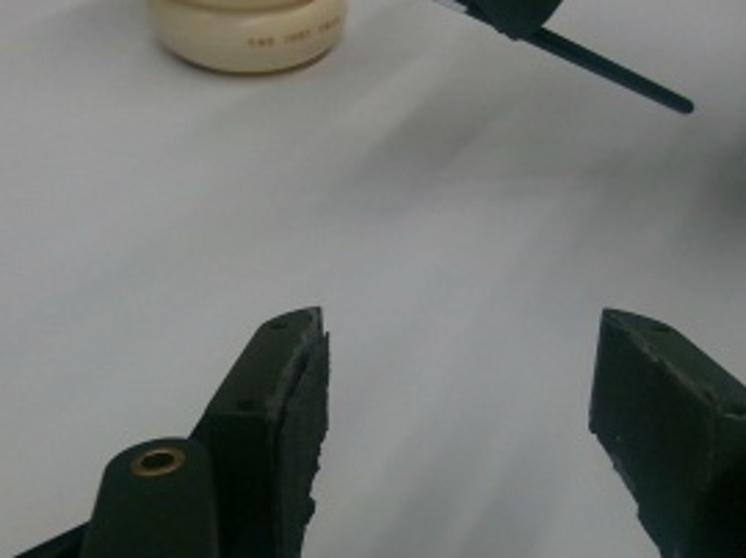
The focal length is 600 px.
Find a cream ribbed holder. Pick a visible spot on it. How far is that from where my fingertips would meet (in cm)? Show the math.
Where the fingertips would meet: at (460, 357), depth ≈ 11.4 cm
Cream ribbed holder: at (238, 29), depth ≈ 28.1 cm
Forward = object depth − fingertip depth = 28.1 − 11.4 = 16.7 cm
Right of the fingertips ≈ -9.0 cm
Down from the fingertips ≈ -14.3 cm
Total distance = √(forward² + right² + down²) = √(16.7² + (-9.0)² + (-14.3)²) = 23.8 cm
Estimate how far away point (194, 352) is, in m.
0.203
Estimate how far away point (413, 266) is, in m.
0.234
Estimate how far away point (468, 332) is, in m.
0.217
